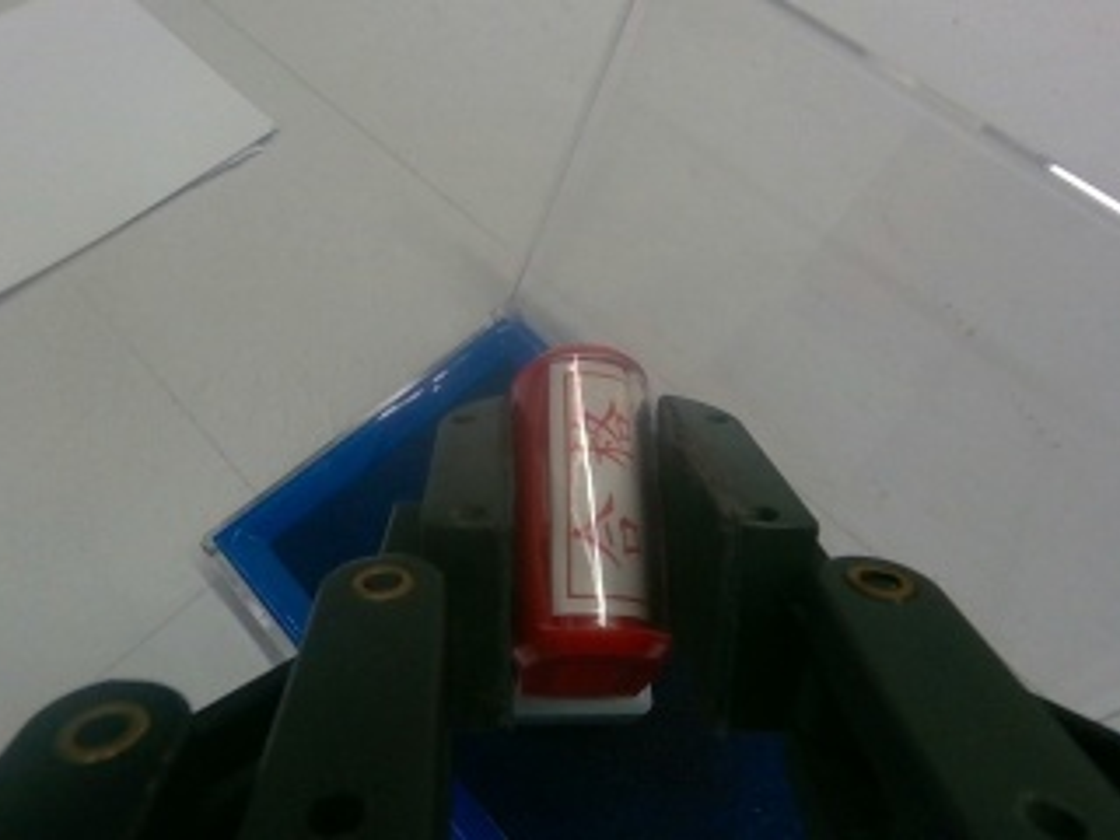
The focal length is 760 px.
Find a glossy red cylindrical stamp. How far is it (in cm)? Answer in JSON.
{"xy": [593, 642], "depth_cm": 8.5}
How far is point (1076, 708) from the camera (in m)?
0.161
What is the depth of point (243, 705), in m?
0.068
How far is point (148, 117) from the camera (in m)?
0.227
